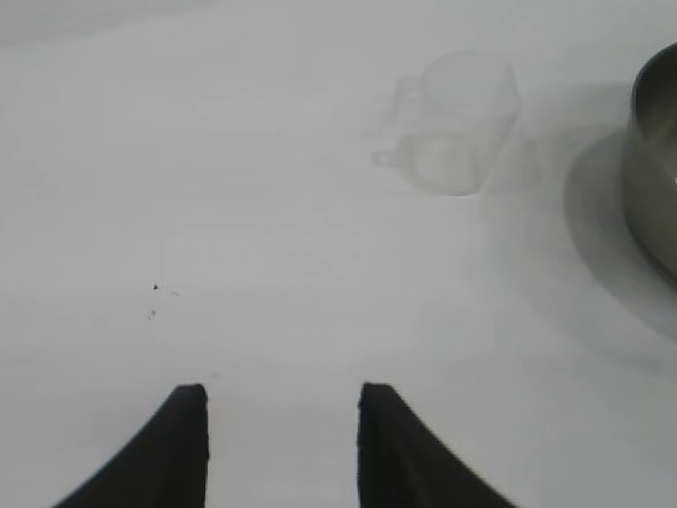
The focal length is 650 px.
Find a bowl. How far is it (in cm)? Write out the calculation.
Pixel: (655, 164)
Opposite edges: (649, 59), (649, 255)
Apparent size = 255 - 59 = 196 px
Physical size ≈ 12.6 cm
Depth = focal length * physical size / apparent size = 650 * 12.6 / 196 = 41.8 cm
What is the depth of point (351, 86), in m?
0.535
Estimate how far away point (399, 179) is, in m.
0.482
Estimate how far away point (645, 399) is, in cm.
39.3
